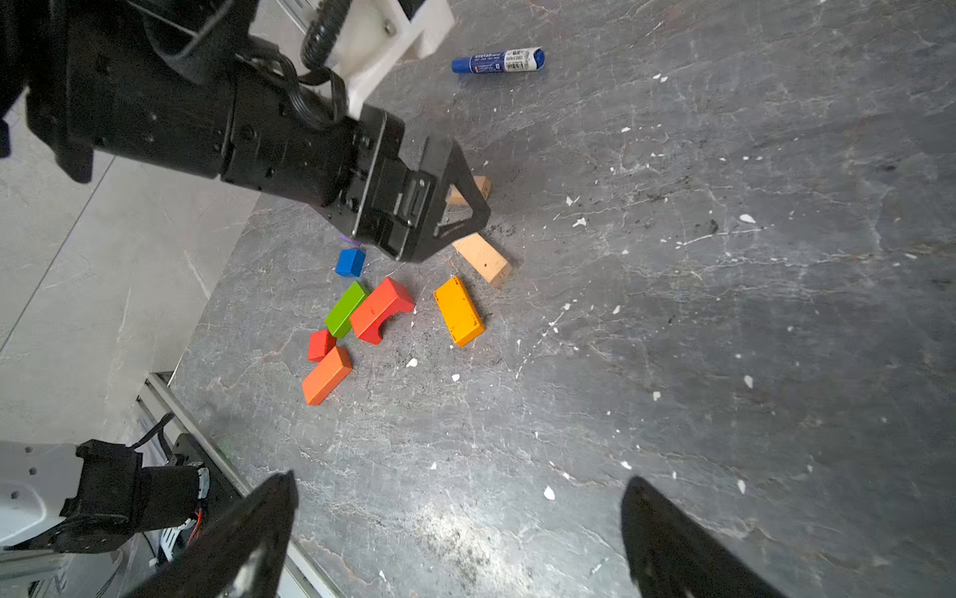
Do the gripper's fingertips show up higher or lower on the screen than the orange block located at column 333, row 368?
Lower

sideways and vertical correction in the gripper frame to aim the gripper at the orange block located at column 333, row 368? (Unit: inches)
5.2 inches left / 5.5 inches down

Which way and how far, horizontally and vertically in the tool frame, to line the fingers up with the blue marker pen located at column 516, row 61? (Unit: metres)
0.070 metres right / 0.142 metres up

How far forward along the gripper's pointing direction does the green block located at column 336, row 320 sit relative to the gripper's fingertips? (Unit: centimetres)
~27.2 centimetres

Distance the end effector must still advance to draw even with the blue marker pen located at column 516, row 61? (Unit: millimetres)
~383 millimetres

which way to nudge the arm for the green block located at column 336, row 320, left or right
Left

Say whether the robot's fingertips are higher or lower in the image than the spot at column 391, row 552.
Higher

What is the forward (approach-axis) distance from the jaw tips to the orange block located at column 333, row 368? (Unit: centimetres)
~23.3 centimetres

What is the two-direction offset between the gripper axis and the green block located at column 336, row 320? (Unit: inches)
5.3 inches left / 4.2 inches down

